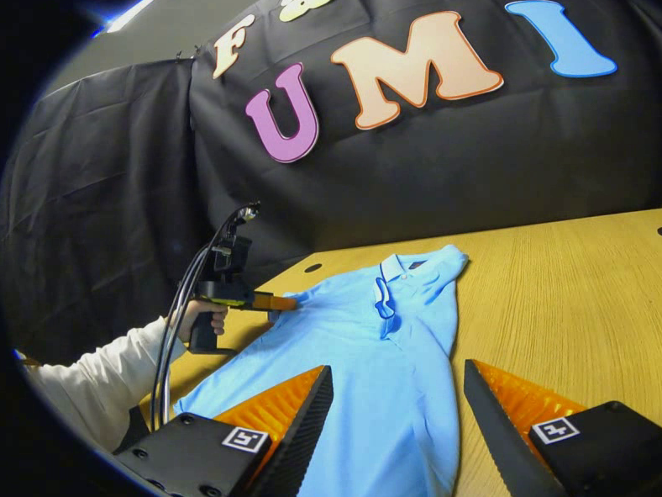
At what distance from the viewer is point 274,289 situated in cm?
66.6

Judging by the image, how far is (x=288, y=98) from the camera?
65.7 centimetres

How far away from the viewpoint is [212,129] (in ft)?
2.879

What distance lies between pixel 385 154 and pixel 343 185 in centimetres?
15.1

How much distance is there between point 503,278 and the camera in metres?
0.325

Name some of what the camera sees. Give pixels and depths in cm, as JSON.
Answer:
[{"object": "shirt", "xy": [370, 379], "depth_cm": 25.0}]

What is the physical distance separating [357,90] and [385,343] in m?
0.618

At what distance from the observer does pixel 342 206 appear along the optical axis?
0.725m

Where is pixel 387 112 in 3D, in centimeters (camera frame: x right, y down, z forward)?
(11.2, -35.7, 53.7)

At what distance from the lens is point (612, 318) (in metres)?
0.147

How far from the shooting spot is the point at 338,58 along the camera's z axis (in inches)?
21.01

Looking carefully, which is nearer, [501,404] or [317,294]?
[501,404]

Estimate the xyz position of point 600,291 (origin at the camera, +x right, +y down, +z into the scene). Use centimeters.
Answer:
(30.7, 5.8, 19.0)

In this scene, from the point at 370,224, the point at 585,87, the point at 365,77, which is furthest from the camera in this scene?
the point at 370,224

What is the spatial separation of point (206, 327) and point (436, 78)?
27.46 inches

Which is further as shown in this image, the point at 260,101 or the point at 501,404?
the point at 260,101

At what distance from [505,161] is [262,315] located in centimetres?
62.6

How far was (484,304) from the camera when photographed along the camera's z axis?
292 millimetres
